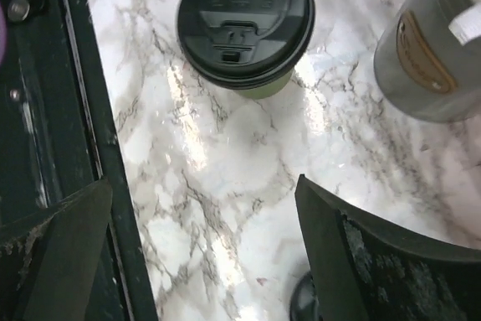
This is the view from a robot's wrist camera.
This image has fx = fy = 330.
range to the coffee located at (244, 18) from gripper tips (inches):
4.4
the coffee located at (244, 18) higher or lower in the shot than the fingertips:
higher
